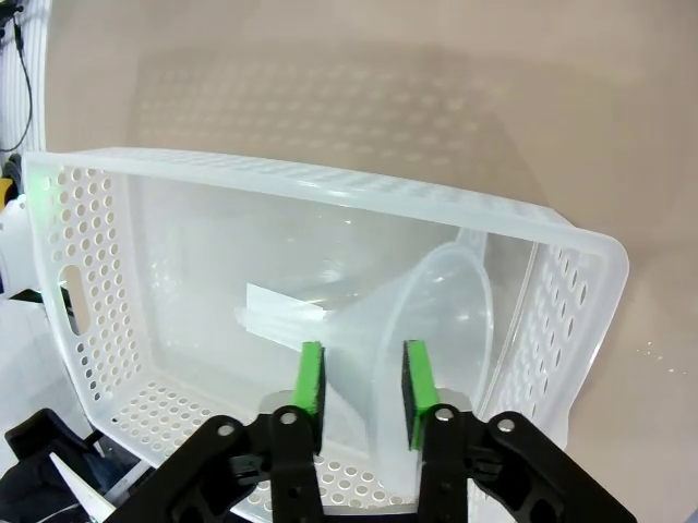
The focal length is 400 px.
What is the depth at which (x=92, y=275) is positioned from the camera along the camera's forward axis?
234mm

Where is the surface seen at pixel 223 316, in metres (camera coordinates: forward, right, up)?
(0.256, -0.086, -0.033)

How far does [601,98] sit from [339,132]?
0.123 meters

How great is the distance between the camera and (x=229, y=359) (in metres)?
0.269

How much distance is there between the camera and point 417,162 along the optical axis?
0.176 meters

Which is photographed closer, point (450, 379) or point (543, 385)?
point (543, 385)

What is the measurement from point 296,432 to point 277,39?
179 mm

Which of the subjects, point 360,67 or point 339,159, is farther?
point 339,159

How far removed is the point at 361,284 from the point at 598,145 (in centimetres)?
13.7

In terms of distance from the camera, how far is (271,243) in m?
0.221

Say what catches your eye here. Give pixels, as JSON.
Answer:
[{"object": "clear plastic funnel", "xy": [442, 312]}, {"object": "white perforated basket", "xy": [328, 180]}]

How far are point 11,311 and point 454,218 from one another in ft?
8.544

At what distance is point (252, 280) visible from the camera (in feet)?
0.773

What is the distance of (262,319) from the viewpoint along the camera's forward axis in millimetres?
243

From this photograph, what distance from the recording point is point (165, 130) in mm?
220

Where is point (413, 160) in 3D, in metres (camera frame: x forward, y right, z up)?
(0.176, 0.029, 0.049)

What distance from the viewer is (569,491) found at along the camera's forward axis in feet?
0.241

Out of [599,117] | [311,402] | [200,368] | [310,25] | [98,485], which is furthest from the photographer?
[98,485]
